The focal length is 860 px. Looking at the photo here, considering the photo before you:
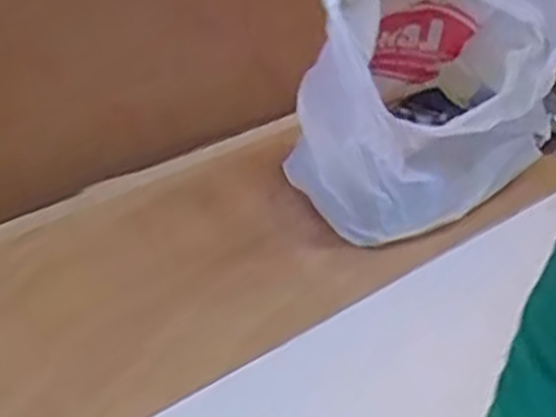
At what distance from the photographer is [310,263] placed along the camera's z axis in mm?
850

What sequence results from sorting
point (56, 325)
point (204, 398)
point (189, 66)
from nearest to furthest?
point (204, 398)
point (56, 325)
point (189, 66)

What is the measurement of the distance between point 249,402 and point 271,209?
0.955 feet

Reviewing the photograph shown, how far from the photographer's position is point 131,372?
72.8 centimetres

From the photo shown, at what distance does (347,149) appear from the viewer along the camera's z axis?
0.840 metres

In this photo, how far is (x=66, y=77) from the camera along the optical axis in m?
0.961

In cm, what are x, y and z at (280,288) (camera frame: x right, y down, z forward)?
(0.2, 7.6, 82.3)

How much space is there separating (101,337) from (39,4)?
0.344 m

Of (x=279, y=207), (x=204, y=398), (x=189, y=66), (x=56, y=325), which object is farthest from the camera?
(x=189, y=66)

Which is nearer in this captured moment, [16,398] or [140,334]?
[16,398]

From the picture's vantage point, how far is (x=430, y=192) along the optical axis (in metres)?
0.890

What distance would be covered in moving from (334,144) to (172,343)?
0.251 m

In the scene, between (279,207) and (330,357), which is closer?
(330,357)

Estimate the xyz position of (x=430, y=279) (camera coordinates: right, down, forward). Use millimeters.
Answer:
(141, 65, 801)

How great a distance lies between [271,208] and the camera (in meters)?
0.922

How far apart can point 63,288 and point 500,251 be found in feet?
1.352

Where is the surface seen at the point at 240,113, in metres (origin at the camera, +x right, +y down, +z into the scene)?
(-0.049, -0.125, 1.130)

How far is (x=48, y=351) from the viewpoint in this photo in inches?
28.91

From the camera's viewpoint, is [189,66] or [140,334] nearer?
[140,334]

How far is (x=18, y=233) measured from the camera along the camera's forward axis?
0.845 m

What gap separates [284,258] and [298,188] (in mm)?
120

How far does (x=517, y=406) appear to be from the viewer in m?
0.453

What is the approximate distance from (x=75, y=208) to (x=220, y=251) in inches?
6.21
